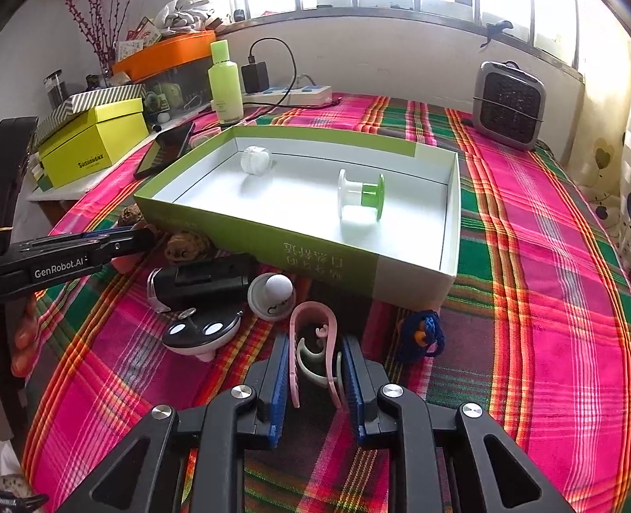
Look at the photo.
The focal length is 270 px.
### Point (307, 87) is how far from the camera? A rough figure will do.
about 45 centimeters

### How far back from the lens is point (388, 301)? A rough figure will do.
about 14 centimeters

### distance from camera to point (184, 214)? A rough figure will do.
about 16 centimeters

